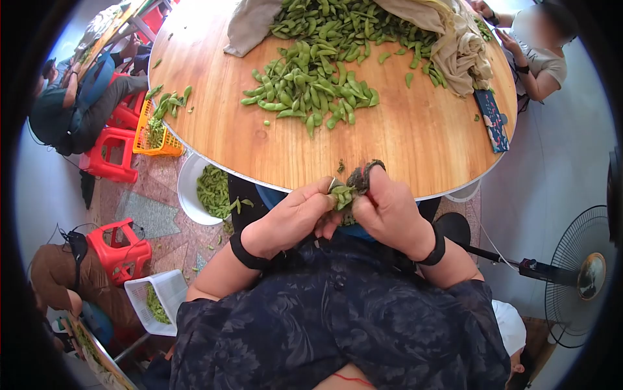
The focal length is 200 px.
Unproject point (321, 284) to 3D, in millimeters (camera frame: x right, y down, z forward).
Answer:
(2, 105, 225)

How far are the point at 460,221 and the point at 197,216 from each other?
1454 mm

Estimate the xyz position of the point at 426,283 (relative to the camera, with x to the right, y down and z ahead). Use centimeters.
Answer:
(18.0, 14.4, 27.5)

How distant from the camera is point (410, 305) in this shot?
0.197 m

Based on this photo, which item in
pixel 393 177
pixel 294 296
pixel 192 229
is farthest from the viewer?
pixel 192 229

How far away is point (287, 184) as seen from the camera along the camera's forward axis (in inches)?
11.43

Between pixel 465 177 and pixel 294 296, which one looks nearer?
pixel 294 296

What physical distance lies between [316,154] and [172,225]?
121.8 centimetres

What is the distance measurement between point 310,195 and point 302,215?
0.029 m

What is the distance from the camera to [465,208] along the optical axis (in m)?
1.072

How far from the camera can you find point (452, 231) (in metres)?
1.044

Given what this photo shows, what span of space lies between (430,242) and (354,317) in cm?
13.6

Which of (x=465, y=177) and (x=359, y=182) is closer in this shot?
(x=359, y=182)

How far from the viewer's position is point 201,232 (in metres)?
1.030

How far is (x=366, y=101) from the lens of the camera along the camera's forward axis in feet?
0.940

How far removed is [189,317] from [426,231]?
1.062ft

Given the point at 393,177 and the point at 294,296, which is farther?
the point at 393,177

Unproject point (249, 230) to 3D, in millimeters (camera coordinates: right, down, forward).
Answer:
(-86, 41, 235)

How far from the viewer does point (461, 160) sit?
0.992 ft

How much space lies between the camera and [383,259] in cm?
31.7

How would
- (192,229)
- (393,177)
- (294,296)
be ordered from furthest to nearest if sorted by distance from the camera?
(192,229), (393,177), (294,296)

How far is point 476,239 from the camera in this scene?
1.048m

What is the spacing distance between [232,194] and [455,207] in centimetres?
124.8
